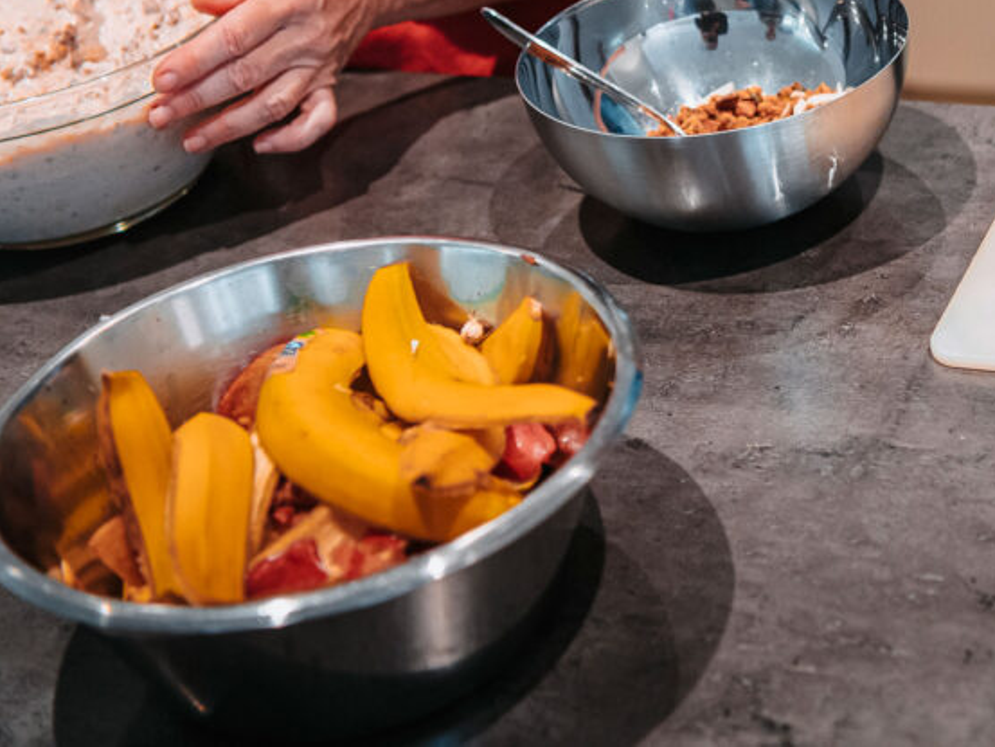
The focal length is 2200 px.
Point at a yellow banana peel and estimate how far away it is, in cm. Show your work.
Pixel: (353, 445)
Endpoints: (272, 369), (452, 537)
Apparent span = √((452 − 272)² + (537 − 369)²) = 246 px
Real span ≈ 10.0 cm
Distance from the camera = focal length × real span / apparent span = 2200 × 10.0 / 246 = 89.4 cm
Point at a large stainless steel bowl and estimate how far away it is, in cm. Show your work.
Pixel: (709, 58)
Endpoints: (531, 121), (904, 51)
Apparent span = √((904 − 531)² + (121 − 51)²) = 380 px
Real span ≈ 21.5 cm
Distance from the camera = focal length × real span / apparent span = 2200 × 21.5 / 380 = 124.5 cm
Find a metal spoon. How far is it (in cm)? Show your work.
Pixel: (574, 67)
Endpoints: (479, 9), (684, 134)
Apparent span = √((684 − 479)² + (134 − 9)²) = 240 px
Real span ≈ 13.2 cm
Distance from the camera = focal length × real span / apparent span = 2200 × 13.2 / 240 = 121.0 cm
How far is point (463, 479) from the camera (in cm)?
86.8
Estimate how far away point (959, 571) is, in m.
0.944
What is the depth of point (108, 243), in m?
1.255
